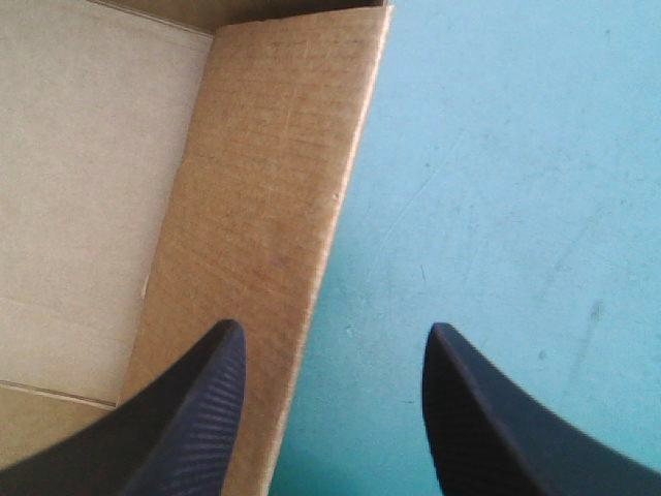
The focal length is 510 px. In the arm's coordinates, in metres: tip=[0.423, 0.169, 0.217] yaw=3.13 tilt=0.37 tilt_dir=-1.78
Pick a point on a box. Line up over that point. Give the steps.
Box: at (136, 245)
Going straight down, the gripper lands at: (310, 288)
Error right in the picture ≈ -0.081 m
Error up in the picture ≈ 0.020 m
Picture right, in the arm's axes = (cos(yaw), sin(yaw)) = (cos(3.13), sin(3.13)) = (-1.000, 0.012)
Picture up, in the arm's axes = (-sin(yaw), cos(yaw)) = (-0.012, -1.000)
Move = error right * picture right + error up * picture up = -0.081 * (-1.000, 0.012) + 0.020 * (-0.012, -1.000) = (0.081, -0.021) m
Target = tip + move = (0.423, 0.169) + (0.081, -0.021) = (0.504, 0.148) m
Length of the move = sqrt(0.081^2 + (-0.021)^2) = 0.084 m
Lined up before the move (within 0.02 m)? 0.084 >= 0.02, so no
